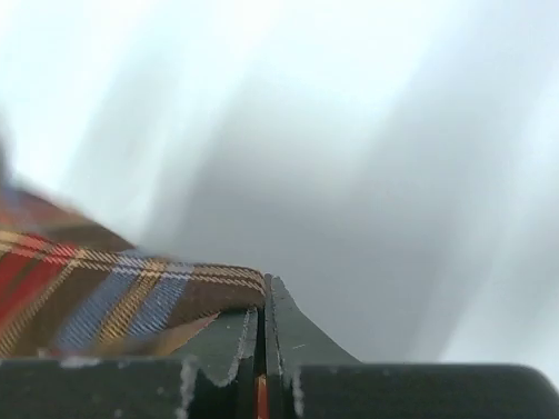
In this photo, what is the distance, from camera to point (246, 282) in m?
0.132

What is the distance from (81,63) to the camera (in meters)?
0.404

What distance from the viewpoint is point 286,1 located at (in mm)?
337

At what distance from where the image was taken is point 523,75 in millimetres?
269

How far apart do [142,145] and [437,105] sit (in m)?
0.228

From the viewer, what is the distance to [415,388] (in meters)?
0.033

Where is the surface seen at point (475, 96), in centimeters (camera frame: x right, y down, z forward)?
(12.1, -7.0, 27.6)

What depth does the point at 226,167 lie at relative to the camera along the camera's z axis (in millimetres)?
331

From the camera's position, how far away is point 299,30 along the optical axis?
329 mm

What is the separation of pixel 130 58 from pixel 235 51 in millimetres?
103

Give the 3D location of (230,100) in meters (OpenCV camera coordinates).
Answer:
(-0.038, -0.084, 0.340)

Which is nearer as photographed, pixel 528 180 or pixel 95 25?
pixel 528 180

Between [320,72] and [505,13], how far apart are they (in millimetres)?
119

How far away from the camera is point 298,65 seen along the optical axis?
0.324 metres

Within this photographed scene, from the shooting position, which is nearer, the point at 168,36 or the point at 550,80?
the point at 550,80

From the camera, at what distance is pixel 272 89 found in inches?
12.92

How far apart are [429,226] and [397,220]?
2.0 centimetres

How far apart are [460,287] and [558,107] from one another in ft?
0.388

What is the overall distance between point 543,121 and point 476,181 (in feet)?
0.164

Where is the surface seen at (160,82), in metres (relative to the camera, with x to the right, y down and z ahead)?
(-0.099, -0.106, 0.367)

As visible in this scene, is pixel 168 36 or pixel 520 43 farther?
pixel 168 36
